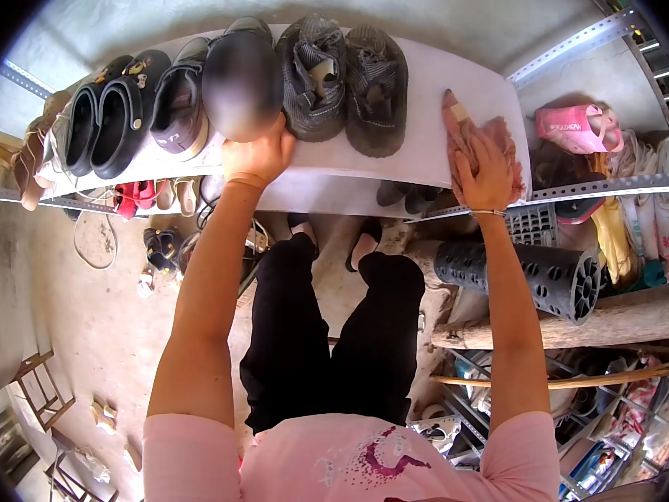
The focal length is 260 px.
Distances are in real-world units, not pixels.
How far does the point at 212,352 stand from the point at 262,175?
226 millimetres

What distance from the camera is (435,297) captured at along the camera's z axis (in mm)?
1121

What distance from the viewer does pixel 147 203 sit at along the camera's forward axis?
74.2 centimetres

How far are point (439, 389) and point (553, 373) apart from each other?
0.630m

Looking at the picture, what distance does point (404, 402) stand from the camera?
513 millimetres

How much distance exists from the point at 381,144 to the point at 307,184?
0.545m

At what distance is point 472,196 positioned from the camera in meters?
0.359

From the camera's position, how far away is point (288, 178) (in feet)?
2.755

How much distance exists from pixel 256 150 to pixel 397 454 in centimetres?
38.6

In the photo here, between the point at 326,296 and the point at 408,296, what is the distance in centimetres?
48.0

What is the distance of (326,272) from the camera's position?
101.9 cm

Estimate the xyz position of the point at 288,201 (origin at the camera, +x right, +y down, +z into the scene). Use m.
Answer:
(-0.152, -0.165, 0.837)

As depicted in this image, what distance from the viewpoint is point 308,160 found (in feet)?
1.156

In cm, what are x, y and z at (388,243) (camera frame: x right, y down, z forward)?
(21.4, -3.0, 101.4)

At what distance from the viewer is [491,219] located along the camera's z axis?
1.135ft

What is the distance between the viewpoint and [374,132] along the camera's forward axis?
31.0 centimetres

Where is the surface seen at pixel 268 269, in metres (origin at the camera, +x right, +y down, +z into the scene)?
(-0.146, 0.041, 0.561)
